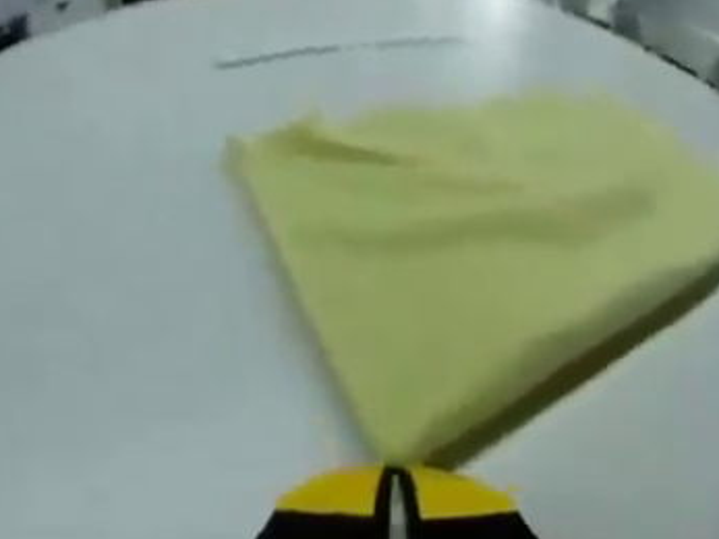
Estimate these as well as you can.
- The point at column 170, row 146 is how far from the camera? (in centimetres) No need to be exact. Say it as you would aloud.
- twenty-seven centimetres
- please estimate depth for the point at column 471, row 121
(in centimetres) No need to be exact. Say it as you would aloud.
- thirty centimetres
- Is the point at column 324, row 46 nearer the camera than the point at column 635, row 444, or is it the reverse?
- the point at column 635, row 444
